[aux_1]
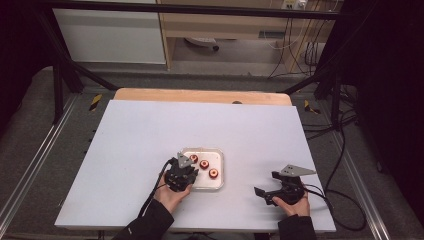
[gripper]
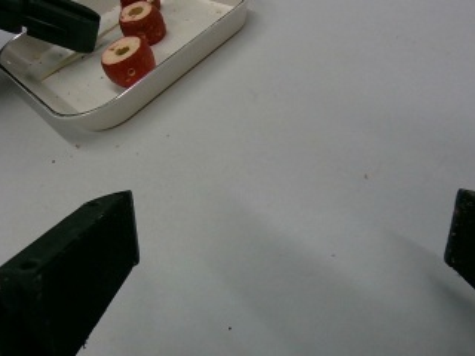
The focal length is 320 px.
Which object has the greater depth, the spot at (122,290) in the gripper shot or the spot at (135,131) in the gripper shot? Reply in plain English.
In terms of distance to the camera, between the spot at (122,290) in the gripper shot and the spot at (135,131) in the gripper shot the larger belongs to the spot at (135,131) in the gripper shot.
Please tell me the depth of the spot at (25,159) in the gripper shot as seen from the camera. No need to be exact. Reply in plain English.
The spot at (25,159) in the gripper shot sits 193 millimeters from the camera.
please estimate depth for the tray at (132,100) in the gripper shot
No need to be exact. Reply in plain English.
The estimated depth of the tray at (132,100) in the gripper shot from the camera is 180 millimeters.
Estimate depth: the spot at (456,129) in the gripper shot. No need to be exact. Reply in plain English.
Looking through the camera, the spot at (456,129) in the gripper shot is about 128 millimeters away.
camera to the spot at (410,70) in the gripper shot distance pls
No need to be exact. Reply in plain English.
Seen from the camera, the spot at (410,70) in the gripper shot lies at a depth of 155 millimeters.
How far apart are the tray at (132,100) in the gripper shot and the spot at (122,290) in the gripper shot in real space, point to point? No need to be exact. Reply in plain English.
The 3D distance between the tray at (132,100) in the gripper shot and the spot at (122,290) in the gripper shot comes to 102 millimeters.
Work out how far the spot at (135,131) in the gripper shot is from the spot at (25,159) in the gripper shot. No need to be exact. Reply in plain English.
Taking depth into account, the spot at (135,131) in the gripper shot and the spot at (25,159) in the gripper shot are 69 millimeters apart.
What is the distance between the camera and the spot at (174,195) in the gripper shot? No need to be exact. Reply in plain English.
The camera sees the spot at (174,195) in the gripper shot at a depth of 148 millimeters.
